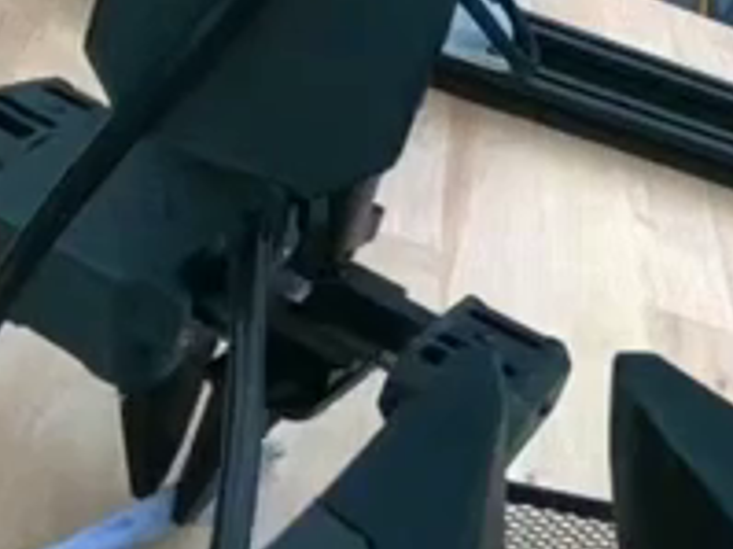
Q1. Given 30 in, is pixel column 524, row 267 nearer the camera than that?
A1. yep

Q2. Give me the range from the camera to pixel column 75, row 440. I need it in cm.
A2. roughly 37.4 cm

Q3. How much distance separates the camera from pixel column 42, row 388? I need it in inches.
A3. roughly 15.1 in

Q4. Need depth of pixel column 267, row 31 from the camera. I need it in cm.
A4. roughly 20.7 cm

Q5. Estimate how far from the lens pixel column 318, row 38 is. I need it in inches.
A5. roughly 8.1 in

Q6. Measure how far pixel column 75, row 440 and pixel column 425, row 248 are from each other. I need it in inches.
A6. roughly 6.8 in

